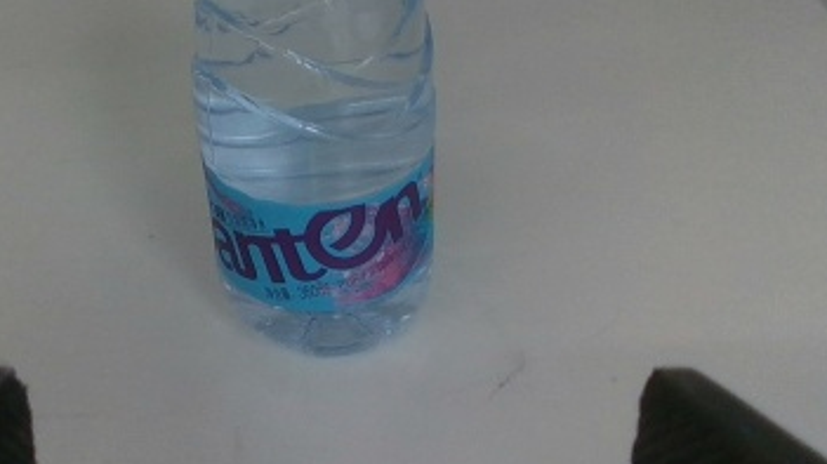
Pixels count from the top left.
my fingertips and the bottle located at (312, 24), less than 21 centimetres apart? Yes.
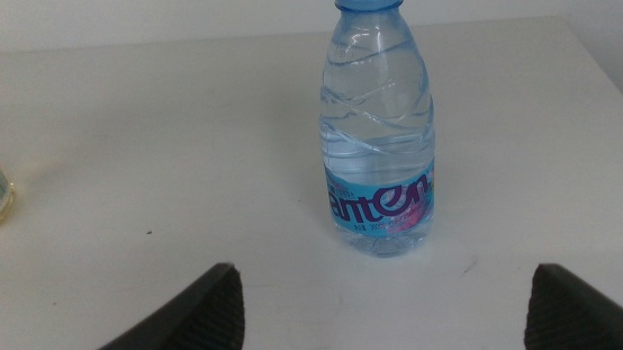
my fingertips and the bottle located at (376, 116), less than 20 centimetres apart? Yes.
